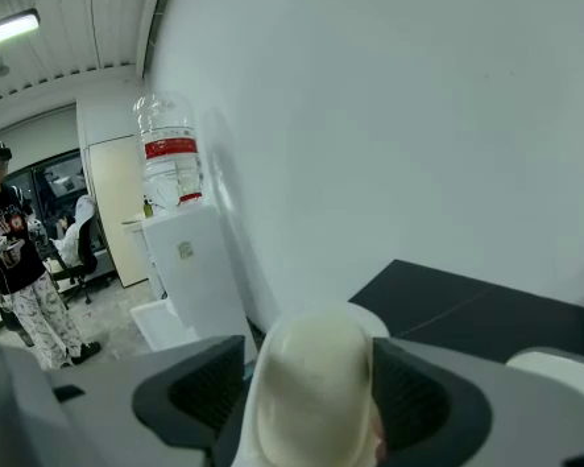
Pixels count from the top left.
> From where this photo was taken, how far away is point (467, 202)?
Roughly 205 millimetres.
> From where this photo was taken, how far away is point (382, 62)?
Roughly 224 millimetres.
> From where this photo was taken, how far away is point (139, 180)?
Roughly 2141 millimetres.
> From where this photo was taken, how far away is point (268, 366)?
Roughly 80 millimetres.
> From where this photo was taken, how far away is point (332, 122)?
Roughly 330 millimetres.
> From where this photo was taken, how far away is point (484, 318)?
Roughly 158 millimetres.
